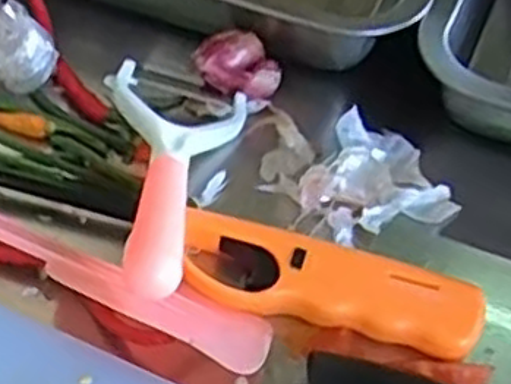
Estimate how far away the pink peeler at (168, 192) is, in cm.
37.7
